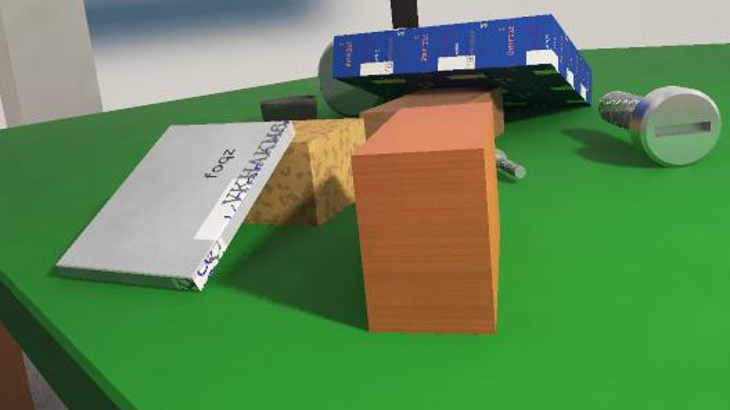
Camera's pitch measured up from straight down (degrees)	74
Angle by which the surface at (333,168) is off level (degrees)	90
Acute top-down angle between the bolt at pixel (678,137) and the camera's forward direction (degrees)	1
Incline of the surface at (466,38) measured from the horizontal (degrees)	72
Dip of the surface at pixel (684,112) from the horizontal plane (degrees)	90
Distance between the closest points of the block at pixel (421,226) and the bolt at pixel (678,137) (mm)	105
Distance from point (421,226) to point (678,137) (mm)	195
